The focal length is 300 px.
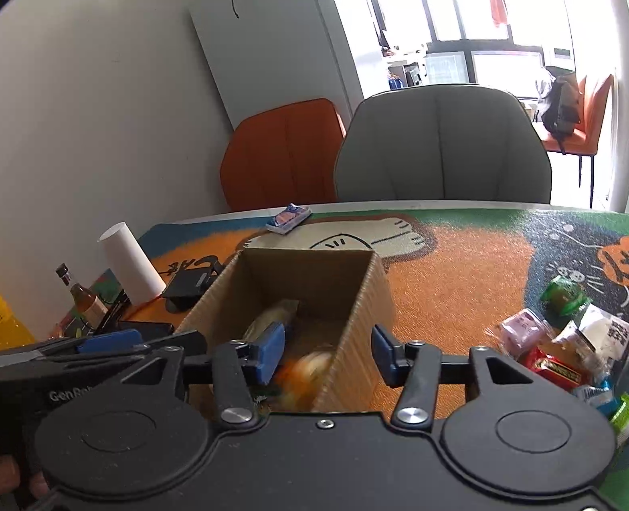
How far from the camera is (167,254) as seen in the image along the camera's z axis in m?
0.602

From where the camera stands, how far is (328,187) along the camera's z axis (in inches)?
33.32

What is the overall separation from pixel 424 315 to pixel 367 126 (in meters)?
0.456

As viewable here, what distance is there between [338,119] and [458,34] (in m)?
2.472

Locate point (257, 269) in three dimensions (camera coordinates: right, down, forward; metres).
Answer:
(-0.061, 0.015, 0.318)

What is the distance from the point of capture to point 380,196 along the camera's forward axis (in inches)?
24.53

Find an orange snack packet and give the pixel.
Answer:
(307, 370)

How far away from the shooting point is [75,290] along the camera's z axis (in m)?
0.420

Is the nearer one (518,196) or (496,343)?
(496,343)

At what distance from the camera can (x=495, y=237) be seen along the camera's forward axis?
1.149 feet

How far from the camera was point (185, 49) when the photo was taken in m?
0.808

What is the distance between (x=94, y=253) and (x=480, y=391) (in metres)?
0.878

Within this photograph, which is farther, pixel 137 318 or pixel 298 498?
pixel 137 318

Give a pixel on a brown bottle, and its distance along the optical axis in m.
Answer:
(86,302), 0.431 m

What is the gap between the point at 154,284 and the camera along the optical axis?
46.8 cm

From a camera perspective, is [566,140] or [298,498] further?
[566,140]

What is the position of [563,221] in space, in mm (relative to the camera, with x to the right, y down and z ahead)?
(366, -52, 325)

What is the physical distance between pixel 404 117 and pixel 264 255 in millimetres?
473

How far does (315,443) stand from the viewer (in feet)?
0.162
